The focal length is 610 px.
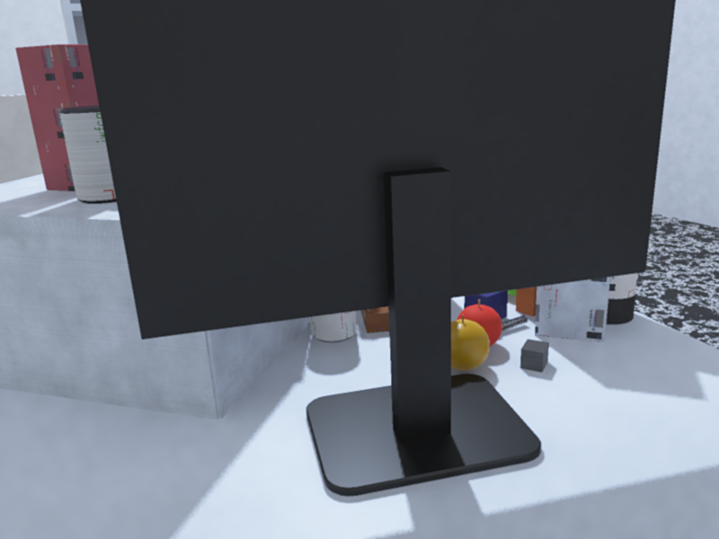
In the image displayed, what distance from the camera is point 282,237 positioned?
547mm

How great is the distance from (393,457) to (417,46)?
1.251 ft

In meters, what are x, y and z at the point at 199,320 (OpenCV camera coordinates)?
(-0.145, 0.046, 0.553)

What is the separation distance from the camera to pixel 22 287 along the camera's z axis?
71.1 cm

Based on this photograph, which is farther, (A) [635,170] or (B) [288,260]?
(A) [635,170]

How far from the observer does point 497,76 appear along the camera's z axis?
0.55 metres

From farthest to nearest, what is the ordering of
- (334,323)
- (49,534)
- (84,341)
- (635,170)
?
(334,323)
(84,341)
(635,170)
(49,534)

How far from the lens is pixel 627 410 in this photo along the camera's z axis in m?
0.67

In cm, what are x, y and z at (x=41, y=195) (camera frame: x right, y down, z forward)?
(-41.5, -9.7, 79.2)

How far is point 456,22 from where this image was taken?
0.52m

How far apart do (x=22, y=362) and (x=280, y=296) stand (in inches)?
15.88

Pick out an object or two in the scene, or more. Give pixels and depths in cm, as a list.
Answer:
- block (534, 355): 75.0 cm
- monitor (353, 184): 54.6 cm

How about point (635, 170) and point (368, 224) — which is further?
point (635, 170)

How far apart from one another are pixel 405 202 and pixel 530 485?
0.929ft

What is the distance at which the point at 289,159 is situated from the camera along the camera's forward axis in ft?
1.73

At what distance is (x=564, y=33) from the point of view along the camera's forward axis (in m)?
0.55

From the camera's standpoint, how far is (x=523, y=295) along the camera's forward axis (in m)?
0.92

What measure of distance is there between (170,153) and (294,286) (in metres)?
0.16
